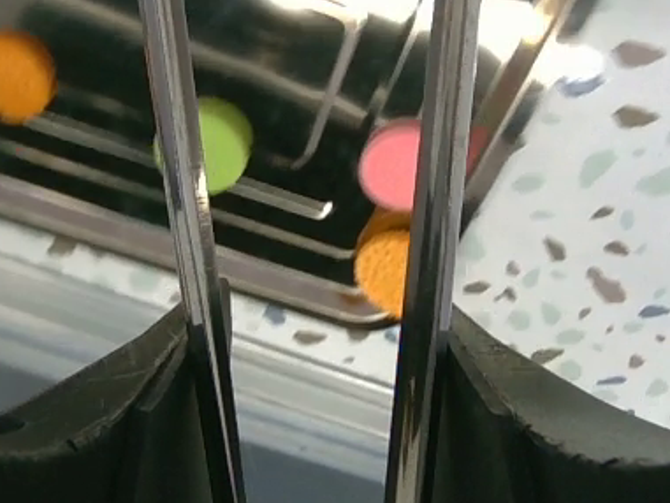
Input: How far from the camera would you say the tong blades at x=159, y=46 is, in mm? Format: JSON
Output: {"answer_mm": 96}
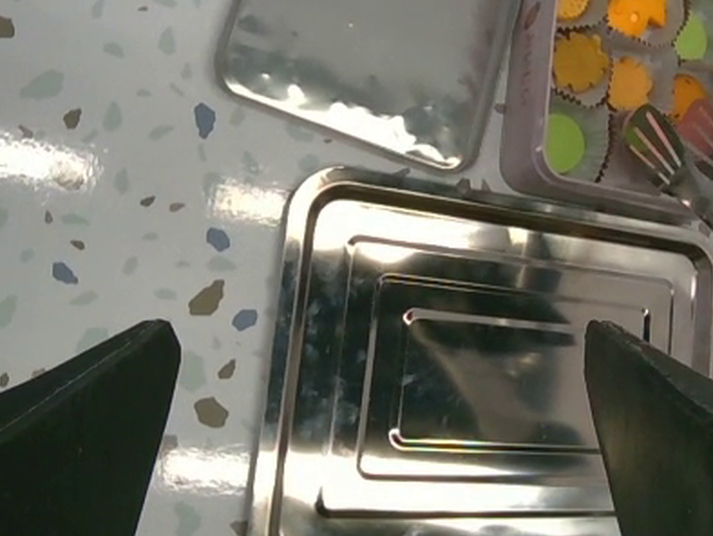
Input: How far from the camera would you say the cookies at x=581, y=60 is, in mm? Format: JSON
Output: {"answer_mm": 480}
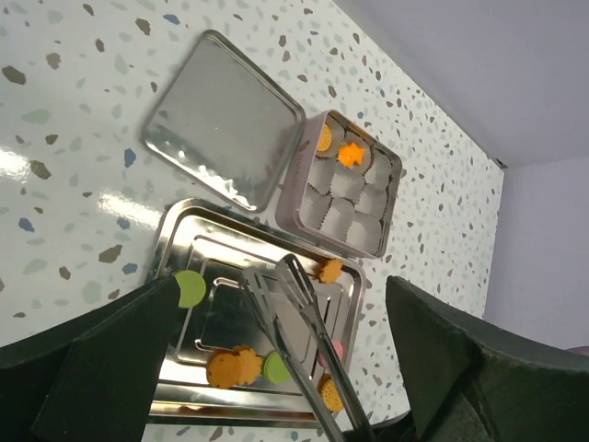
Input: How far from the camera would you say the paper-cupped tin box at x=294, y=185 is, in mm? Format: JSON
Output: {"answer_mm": 503}
